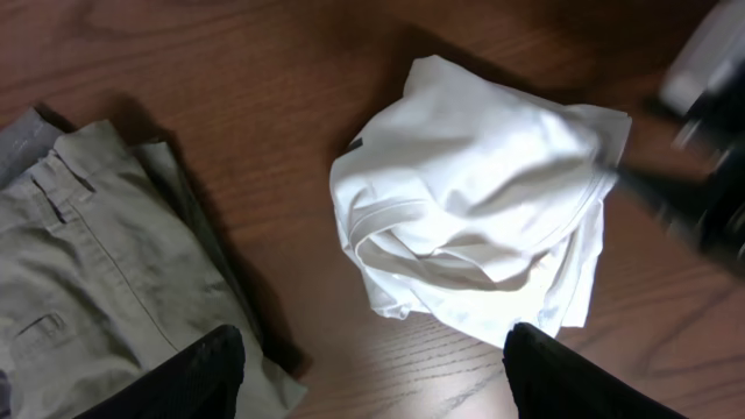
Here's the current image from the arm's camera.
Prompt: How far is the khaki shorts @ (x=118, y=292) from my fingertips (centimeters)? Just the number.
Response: 26.1

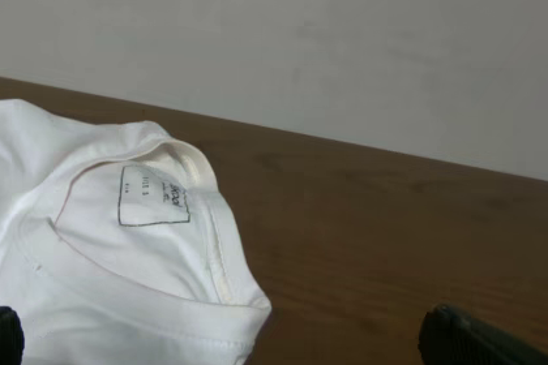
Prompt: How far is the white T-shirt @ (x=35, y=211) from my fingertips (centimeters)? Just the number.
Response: 17.6

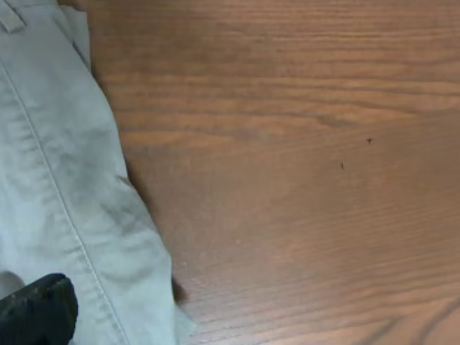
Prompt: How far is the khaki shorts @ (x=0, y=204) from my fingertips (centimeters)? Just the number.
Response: 21.3

